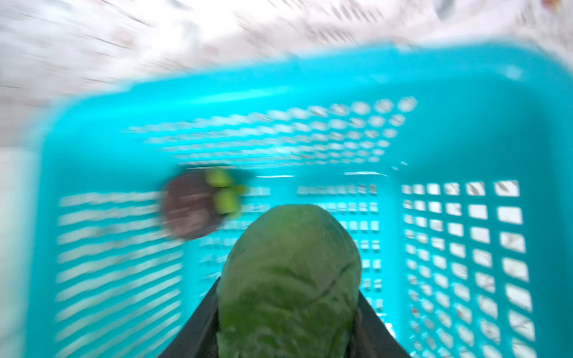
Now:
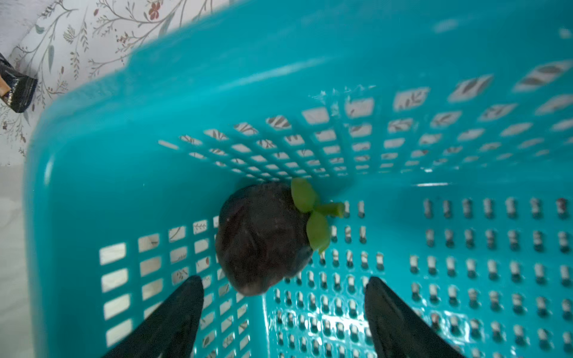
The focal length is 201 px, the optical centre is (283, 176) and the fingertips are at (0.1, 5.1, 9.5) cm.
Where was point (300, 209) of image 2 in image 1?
[214, 184]
